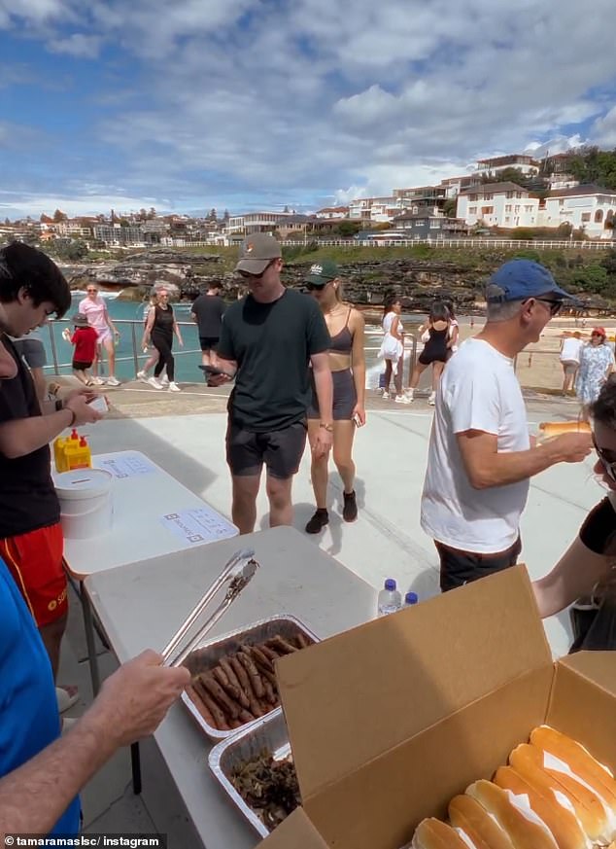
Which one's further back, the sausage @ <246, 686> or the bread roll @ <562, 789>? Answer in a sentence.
The sausage is deeper.
